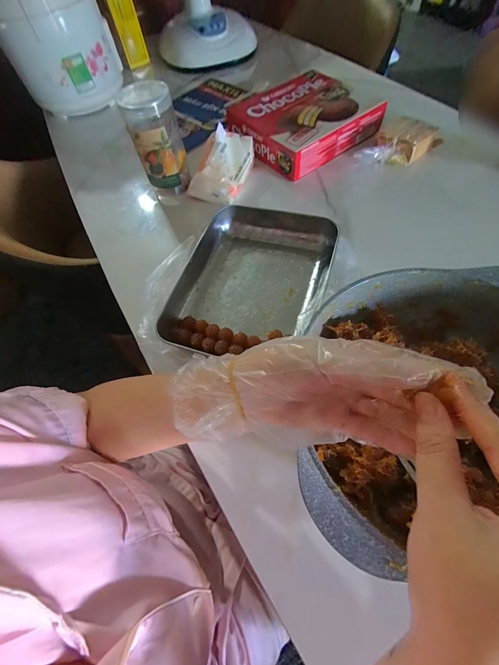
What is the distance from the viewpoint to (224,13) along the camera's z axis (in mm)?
752

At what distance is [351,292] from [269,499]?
247mm

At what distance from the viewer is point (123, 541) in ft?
0.69

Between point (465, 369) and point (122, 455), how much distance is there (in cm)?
30.8

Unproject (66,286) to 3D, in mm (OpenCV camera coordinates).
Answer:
(-1142, -287, 1781)

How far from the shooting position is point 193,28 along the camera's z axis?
77.9 centimetres

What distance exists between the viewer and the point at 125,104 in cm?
44.2

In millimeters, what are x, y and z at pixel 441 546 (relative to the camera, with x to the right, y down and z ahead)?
(89, 100, 133)

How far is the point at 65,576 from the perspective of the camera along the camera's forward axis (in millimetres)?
179

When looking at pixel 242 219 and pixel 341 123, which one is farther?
pixel 341 123

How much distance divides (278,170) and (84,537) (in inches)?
24.01

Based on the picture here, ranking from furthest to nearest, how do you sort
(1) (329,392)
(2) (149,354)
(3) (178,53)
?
(3) (178,53) → (2) (149,354) → (1) (329,392)

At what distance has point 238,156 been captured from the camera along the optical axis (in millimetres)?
530

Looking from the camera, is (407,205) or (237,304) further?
(407,205)

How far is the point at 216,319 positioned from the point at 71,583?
0.976 feet

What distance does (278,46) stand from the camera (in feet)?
2.82

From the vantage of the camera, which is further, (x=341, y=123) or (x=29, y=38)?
(x=29, y=38)

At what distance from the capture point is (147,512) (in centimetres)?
24.3

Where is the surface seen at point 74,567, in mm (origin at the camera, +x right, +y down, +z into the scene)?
(-113, 151, 184)

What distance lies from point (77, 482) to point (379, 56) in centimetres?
117.6

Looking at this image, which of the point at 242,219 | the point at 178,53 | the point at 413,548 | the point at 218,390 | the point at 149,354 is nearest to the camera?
the point at 413,548

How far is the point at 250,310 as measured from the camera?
0.41 m

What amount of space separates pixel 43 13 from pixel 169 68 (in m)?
0.32
